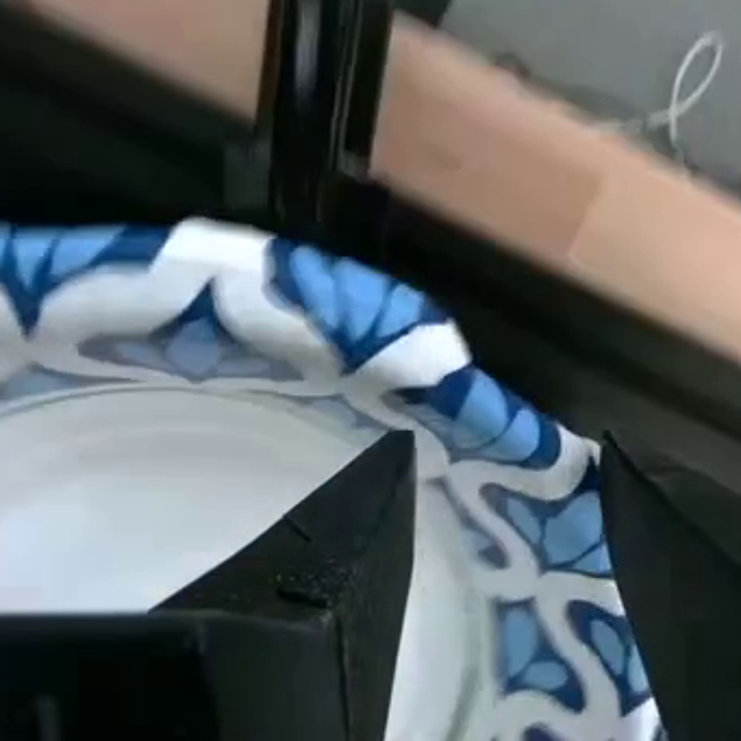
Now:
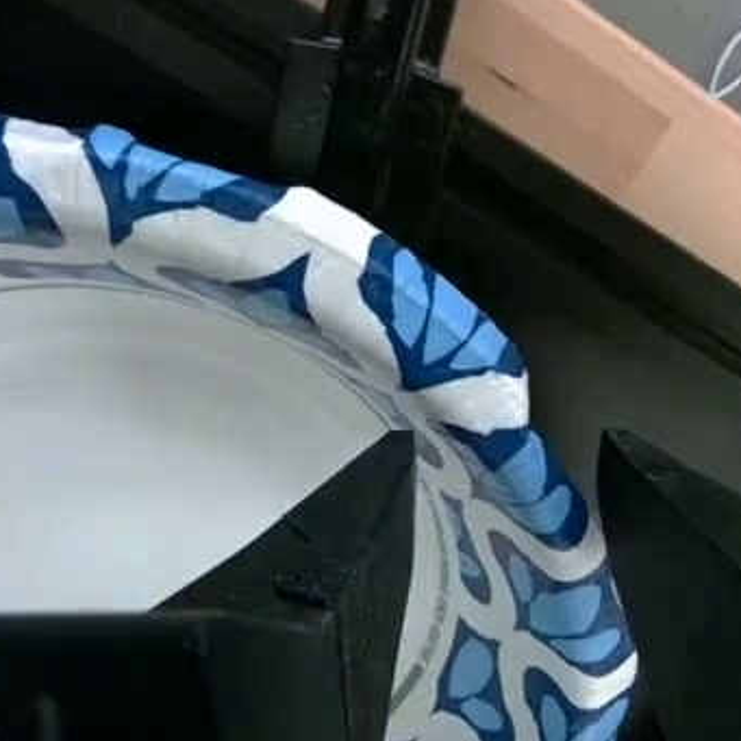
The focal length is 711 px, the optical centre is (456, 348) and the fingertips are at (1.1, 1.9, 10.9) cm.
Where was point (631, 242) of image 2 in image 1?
[574, 301]
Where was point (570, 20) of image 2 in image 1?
[491, 102]
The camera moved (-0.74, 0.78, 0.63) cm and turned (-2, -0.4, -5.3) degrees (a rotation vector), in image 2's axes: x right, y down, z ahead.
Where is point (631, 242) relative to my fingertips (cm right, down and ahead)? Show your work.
Same point in image 1: (574, 301)
Lens distortion: small
With the camera's turn undone = (574, 301) rotated by (2, 0.4, 5.3) degrees = (584, 287)
Shift in x = 584 − 631 = -47 px
Pixels from centre = 584 − 456 = 128 px
Depth = (focal length × move right − pixels from centre × move ahead) / shift = (711 × (-0.74) − 128 × 0.63) / (-47) = (-526.14 − 80.64) / (-47) = -606.78 / (-47) = 12.9 cm
Right of the camera = (x − centre x) × depth / focal length = (631 − 456) × 12.9 / 711 = 3.2 cm
Down from the camera = (y − centre y) × depth / focal length = (242 − 348) × 12.9 / 711 = -1.9 cm
From the fingertips = (right, down, depth) − fingertips = (3.2, -1.9, 12.9) − (1.1, 1.9, 10.9) = (2.1, -3.8, 2.0) cm
Would closing now pinch that exact spot? no
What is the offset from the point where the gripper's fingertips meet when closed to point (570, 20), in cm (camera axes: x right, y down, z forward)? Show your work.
Same point in image 1: (491, 102)
Lens distortion: small
With the camera's turn undone = (491, 102) rotated by (2, 0.4, 5.3) degrees = (520, 78)
Shift in y = 78 − 20 = 58 px
Pixels from centre = 78 − 348 = -270 px
Depth = (focal length × move down − pixels from centre × move ahead) / shift = (711 × 0.78 − (-270) × 0.63) / 58 = (554.58 − (-170.1)) / 58 = 724.68 / 58 = 12.5 cm
Right of the camera = (x − centre x) × depth / focal length = (570 − 456) × 12.5 / 711 = 2.0 cm
Down from the camera = (y − centre y) × depth / focal length = (20 − 348) × 12.5 / 711 = -5.8 cm
From the fingertips = (right, down, depth) − fingertips = (2.0, -5.8, 12.5) − (1.1, 1.9, 10.9) = (0.9, -7.7, 1.6) cm
Would closing now pinch that exact spot? no
